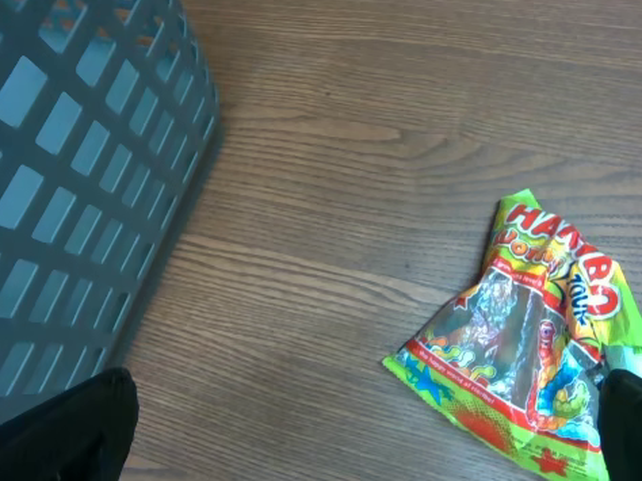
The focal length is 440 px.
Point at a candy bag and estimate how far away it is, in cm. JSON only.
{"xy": [500, 363], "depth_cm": 26.6}
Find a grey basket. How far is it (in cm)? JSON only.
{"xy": [72, 99], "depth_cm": 19.6}
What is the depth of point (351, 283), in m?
0.326
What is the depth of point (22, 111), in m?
0.175
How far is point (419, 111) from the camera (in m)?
0.366
